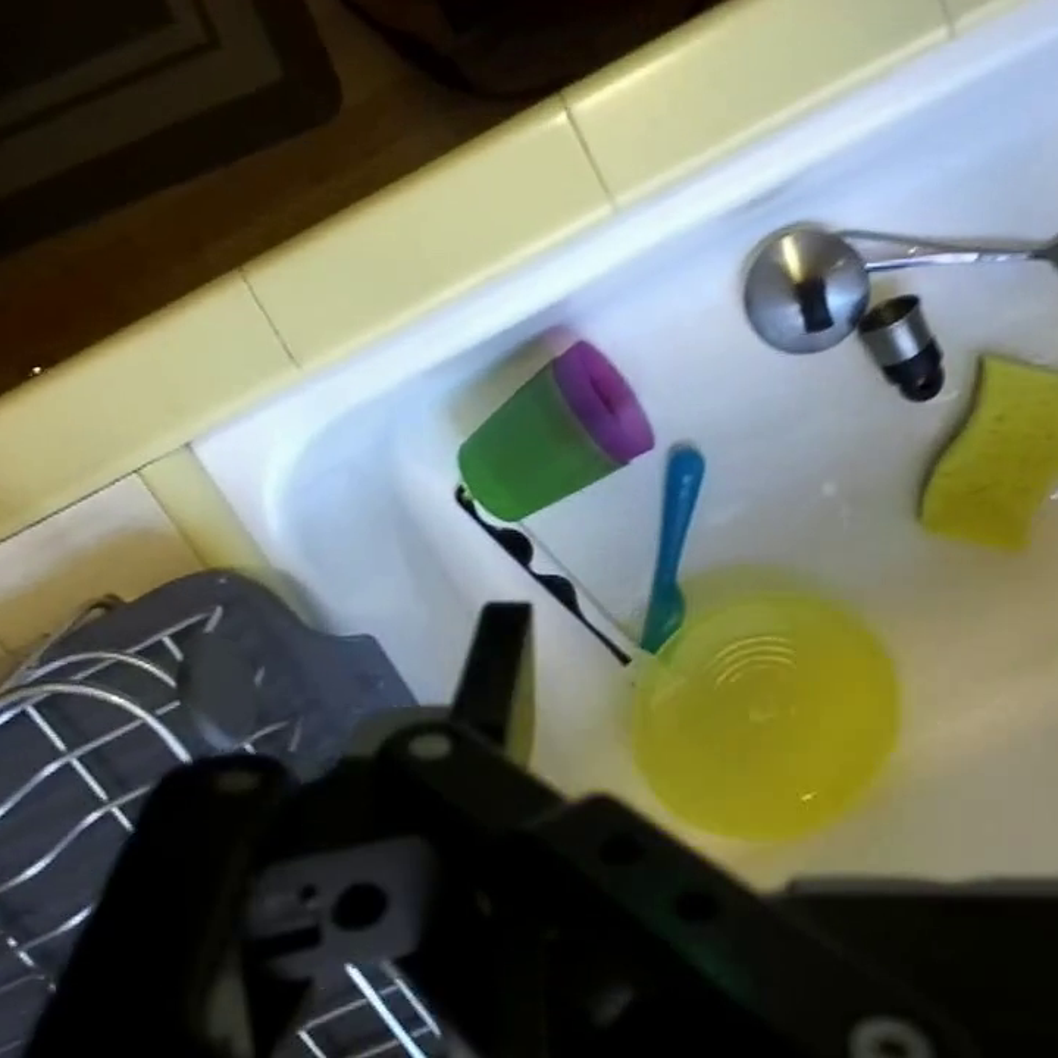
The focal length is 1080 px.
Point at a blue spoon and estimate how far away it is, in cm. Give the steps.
Position in the image: (684, 457)
Edges: (659, 650), (689, 446)
Size in the image = √((689 − 659)² + (650 − 446)²) = 206 px
True size ≈ 14.2 cm
Depth = focal length × true size / size in the image = 1080 × 14.2 / 206 = 74.4 cm
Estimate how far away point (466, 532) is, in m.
0.69
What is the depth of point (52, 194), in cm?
131.9
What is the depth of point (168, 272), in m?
1.34
